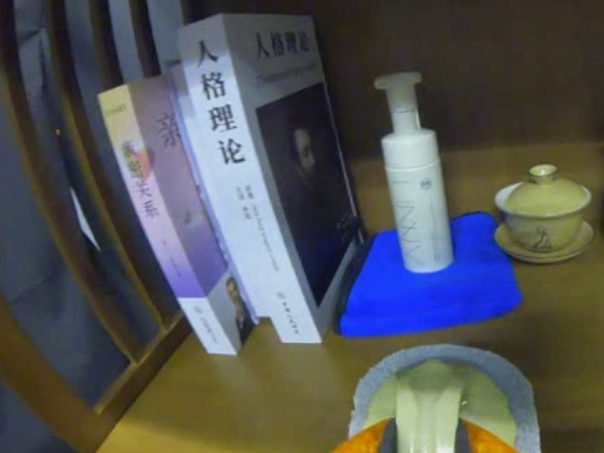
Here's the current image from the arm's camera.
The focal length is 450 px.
Does the surface at (105, 19) lie beyond 0.7 m of the camera? -> Nope
need distance the surface at (69, 281) to the white pump bottle @ (416, 181)
(in meters) No need to be exact. -> 0.28 m
Give me the depth of the saucer @ (551, 258). (in meters) No need to be exact. -> 0.32 m
does the surface at (256, 165) sit further than 0.2 m away from the lens -> Yep
Please determine how far apart the surface at (105, 19) and the saucer @ (551, 258) are. (in meters) No need to be exact. -> 0.43 m
Any idea how far the surface at (99, 302) is from the blue cloth @ (432, 291)? (in meters) No need to be exact. -> 0.25 m
Need depth of the blue cloth @ (432, 291) from the camera. (in meters) No need to be exact. -> 0.31 m
Estimate the distance between the camera and the white pump bottle @ (416, 181). (in meters) No need to be exact. -> 0.32 m
